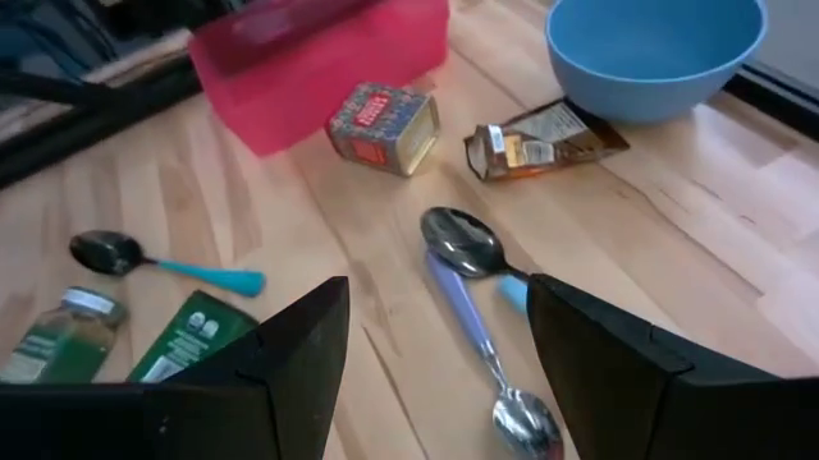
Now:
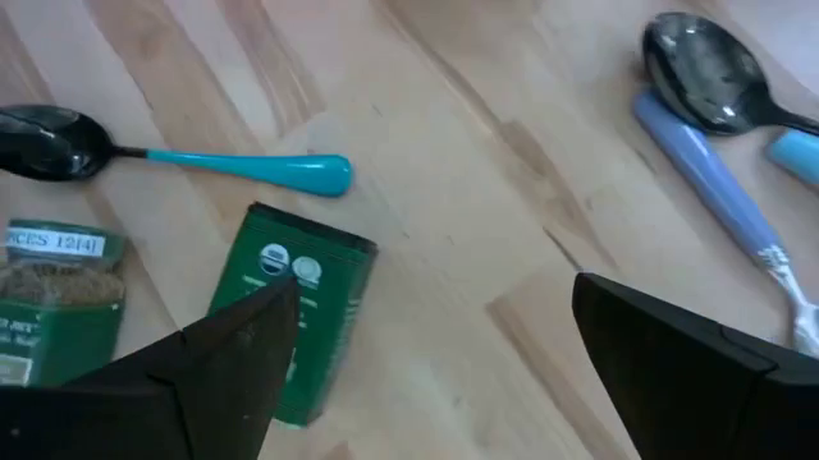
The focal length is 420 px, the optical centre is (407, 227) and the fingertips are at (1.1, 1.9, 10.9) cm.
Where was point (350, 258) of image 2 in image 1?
[235, 323]
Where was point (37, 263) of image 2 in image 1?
[73, 310]
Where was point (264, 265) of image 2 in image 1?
[189, 324]
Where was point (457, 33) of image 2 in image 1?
[344, 211]
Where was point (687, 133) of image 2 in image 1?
[450, 273]
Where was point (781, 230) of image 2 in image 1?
[501, 337]
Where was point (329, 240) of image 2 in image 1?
[228, 312]
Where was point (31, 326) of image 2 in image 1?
[52, 344]
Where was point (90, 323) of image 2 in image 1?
[85, 354]
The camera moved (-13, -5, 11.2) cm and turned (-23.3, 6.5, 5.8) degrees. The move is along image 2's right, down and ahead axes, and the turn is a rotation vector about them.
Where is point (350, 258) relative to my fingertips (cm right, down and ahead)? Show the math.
Same point in image 1: (235, 323)
Lens distortion: small
With the camera's turn undone = (235, 323) rotated by (23.3, -6.5, -5.8) degrees = (182, 170)
Shift in x = 182 - 350 = -168 px
Pixels from centre = 182 - 407 = -225 px
Depth = (focal length × move right - pixels from centre × move ahead) / shift = (420 × (-13) - (-225) × 11.2) / (-168) = (-5460 - (-2520)) / (-168) = -2940 / (-168) = 17.5 cm
Right of the camera = (x - centre x) × depth / focal length = (350 - 407) × 17.5 / 420 = -2.4 cm
Down from the camera = (y - centre y) × depth / focal length = (258 - 227) × 17.5 / 420 = 1.3 cm
From the fingertips = (right, down, depth) - fingertips = (-2.4, 1.3, 17.5) - (1.1, 1.9, 10.9) = (-3.5, -0.6, 6.6) cm
Between the fingers? no
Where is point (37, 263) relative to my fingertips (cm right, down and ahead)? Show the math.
Same point in image 1: (73, 310)
Lens distortion: small
With the camera's turn undone = (73, 310) rotated by (23.3, -6.5, -5.8) degrees = (-5, 176)
Shift in y = 176 - 263 = -87 px
Pixels from centre = 176 - 227 = -51 px
Depth = (focal length × move down - pixels from centre × move ahead) / shift = (420 × (-5) - (-51) × 11.2) / (-87) = (-2100 - (-571.2)) / (-87) = -1528.8 / (-87) = 17.6 cm
Right of the camera ≈ -15.8 cm
Down from the camera ≈ 1.6 cm
From the fingertips = (right, down, depth) - fingertips = (-15.8, 1.6, 17.6) - (1.1, 1.9, 10.9) = (-16.9, -0.3, 6.7) cm
Between the fingers? no
